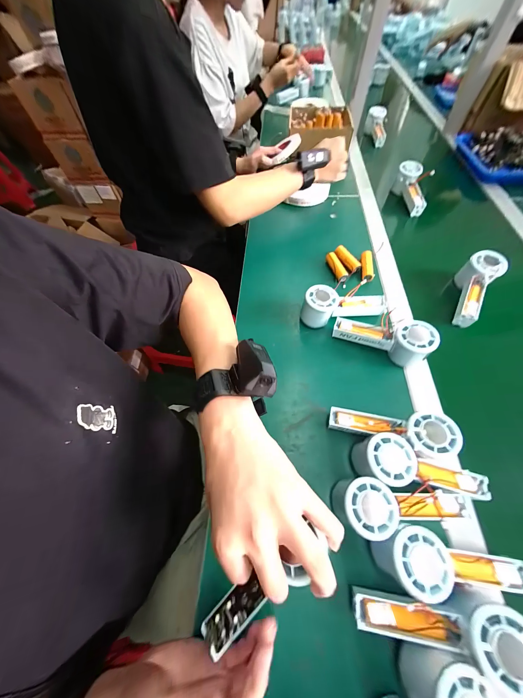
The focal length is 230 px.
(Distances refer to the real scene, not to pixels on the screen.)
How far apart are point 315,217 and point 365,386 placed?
1.564 feet

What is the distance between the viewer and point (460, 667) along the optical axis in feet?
0.66

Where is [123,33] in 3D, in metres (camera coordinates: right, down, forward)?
(-0.205, -0.466, 0.346)

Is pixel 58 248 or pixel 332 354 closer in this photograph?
pixel 58 248

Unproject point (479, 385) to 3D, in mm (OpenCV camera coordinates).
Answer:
(790, 131, 850)

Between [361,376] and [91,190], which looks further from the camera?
[91,190]

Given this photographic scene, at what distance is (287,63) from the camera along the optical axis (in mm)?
826

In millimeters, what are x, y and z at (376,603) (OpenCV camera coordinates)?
(118, 262, 240)

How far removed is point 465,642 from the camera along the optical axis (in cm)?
21.6

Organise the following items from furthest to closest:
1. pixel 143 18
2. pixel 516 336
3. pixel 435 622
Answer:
pixel 516 336, pixel 143 18, pixel 435 622

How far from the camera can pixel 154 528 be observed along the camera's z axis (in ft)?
1.05

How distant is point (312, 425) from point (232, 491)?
0.665 ft

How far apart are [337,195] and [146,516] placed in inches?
32.19

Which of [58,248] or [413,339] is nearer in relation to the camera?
[58,248]

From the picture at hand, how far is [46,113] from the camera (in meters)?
1.01

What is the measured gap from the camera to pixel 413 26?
142.4cm

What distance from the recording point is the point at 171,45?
321 millimetres

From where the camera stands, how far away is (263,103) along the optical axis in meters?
0.93

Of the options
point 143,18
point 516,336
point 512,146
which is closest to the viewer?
point 143,18

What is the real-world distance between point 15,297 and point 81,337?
50mm

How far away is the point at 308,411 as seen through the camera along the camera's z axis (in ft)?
1.20

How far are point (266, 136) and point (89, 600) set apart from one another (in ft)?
4.63

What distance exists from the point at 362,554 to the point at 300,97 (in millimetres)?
1556
